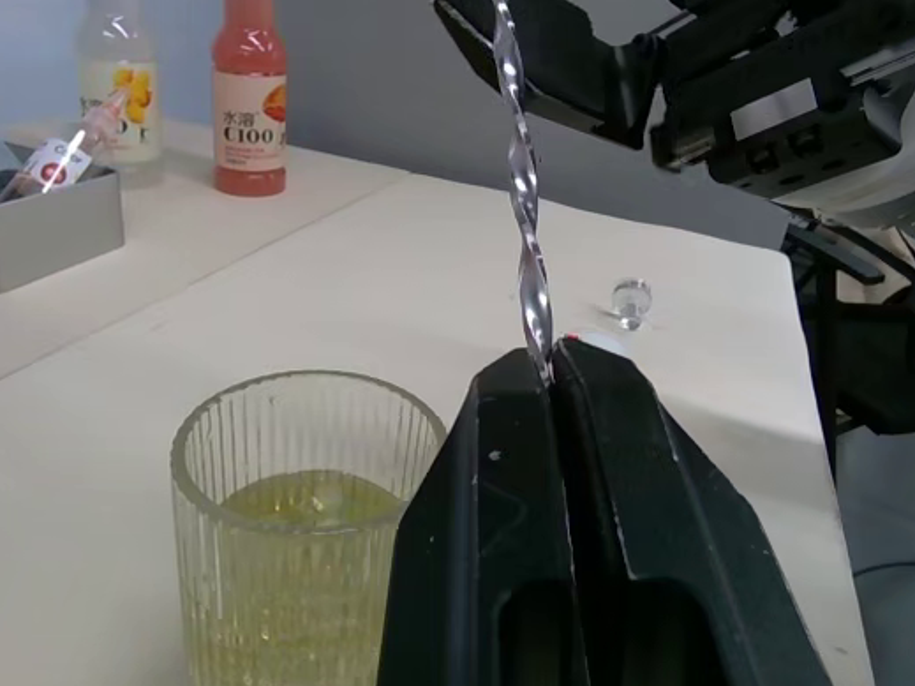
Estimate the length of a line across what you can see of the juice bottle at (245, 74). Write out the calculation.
Physical size ≈ 5.8 cm
Opposite edges: (214, 74), (284, 74)
Apparent size = 284 − 214 = 70 px
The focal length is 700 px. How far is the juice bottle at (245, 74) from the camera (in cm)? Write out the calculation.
Depth = focal length × physical size / apparent size = 700 × 5.8 / 70 = 58.0 cm
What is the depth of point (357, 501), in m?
0.21
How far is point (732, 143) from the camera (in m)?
0.16
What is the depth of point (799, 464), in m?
0.35
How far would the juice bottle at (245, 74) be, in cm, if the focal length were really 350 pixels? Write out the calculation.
Depth = focal length × physical size / apparent size = 350 × 5.8 / 70 = 29.0 cm
